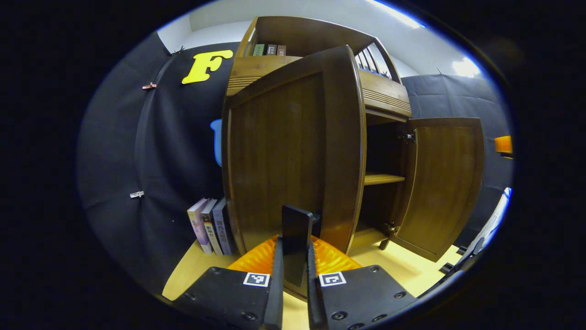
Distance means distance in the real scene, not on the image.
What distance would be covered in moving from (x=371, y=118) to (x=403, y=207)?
36.8 cm

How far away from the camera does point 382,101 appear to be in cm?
32.8

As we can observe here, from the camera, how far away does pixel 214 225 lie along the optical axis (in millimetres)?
459

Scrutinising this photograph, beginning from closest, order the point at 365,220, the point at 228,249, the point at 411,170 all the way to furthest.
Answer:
the point at 411,170 < the point at 228,249 < the point at 365,220

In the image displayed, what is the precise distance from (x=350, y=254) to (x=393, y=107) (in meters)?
0.630

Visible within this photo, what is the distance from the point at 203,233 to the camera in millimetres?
448

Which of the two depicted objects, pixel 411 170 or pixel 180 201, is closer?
pixel 411 170

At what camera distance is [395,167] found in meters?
0.445

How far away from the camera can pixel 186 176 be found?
65.8cm

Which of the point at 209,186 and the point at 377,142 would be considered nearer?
the point at 377,142

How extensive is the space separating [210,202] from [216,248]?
233mm

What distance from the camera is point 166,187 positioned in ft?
2.035

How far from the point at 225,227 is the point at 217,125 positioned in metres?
0.550

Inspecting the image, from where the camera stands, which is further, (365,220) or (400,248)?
(365,220)

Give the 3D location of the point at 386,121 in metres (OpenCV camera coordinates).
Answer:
(0.318, -0.177, 0.397)

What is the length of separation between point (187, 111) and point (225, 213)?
640 millimetres

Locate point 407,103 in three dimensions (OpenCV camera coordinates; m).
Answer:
(0.401, -0.250, 0.341)

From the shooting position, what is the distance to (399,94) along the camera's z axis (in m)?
0.337

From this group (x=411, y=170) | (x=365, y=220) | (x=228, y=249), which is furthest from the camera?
(x=365, y=220)

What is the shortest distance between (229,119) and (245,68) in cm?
16.4

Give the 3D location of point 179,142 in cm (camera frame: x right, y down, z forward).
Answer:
(-61.0, -15.5, 61.6)

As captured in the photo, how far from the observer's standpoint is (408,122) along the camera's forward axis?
35.3 centimetres

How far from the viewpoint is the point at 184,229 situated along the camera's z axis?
2.250 ft
